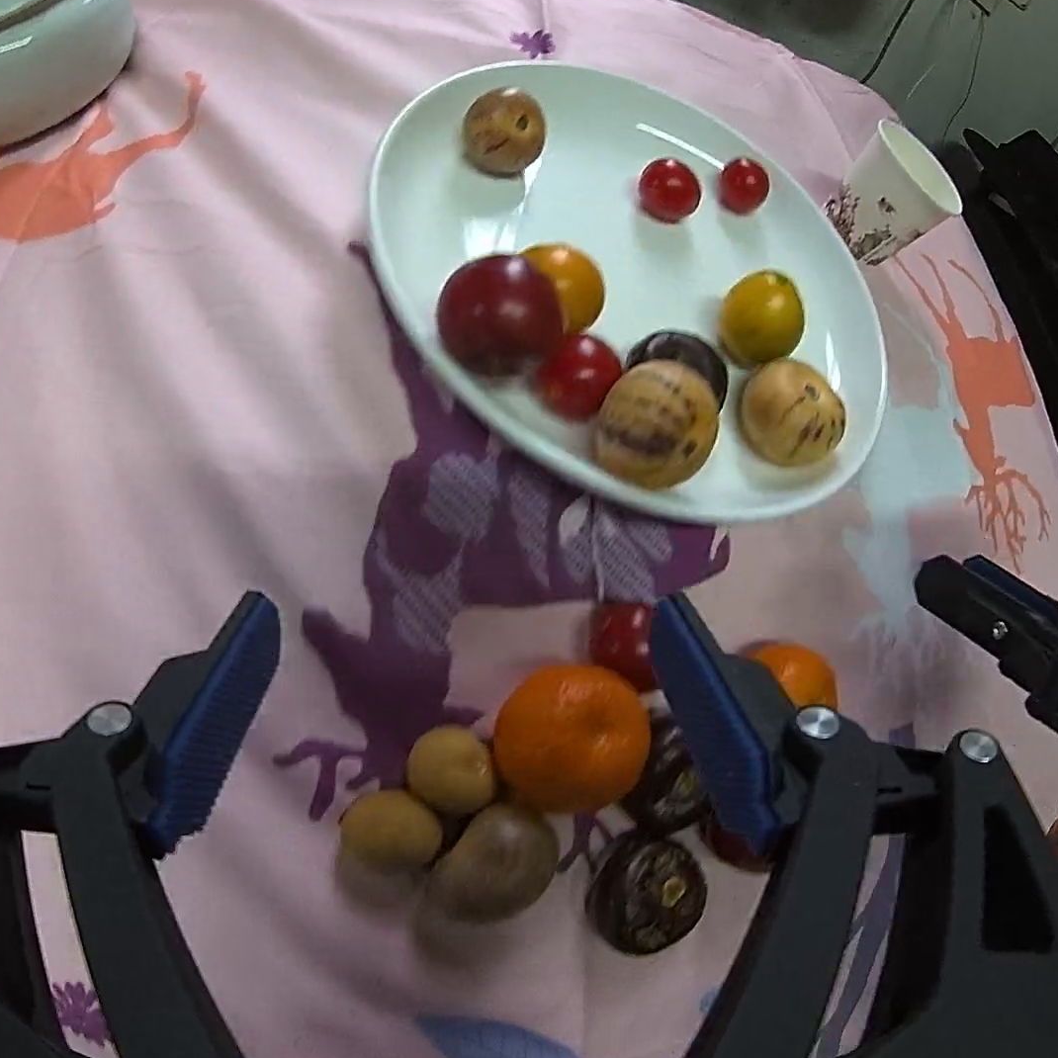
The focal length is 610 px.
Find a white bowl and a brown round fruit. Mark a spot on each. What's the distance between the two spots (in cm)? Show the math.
White bowl: at (30, 36), depth ≈ 18.6 cm
Brown round fruit: at (657, 424), depth ≈ 18.1 cm
Difference in the image plane ≈ 32.7 cm
Depth difference = 18.6 − 18.1 = 0.5 cm
Total distance = √(difference in the image plane² + depth difference²) = √(32.7² + 0.5²) = 32.7 cm
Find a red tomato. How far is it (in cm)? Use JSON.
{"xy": [667, 188], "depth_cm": 26.8}
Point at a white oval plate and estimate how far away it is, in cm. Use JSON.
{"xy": [437, 215], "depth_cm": 25.1}
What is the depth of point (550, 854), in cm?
14.1
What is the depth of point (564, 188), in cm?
27.8
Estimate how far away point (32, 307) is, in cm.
19.8
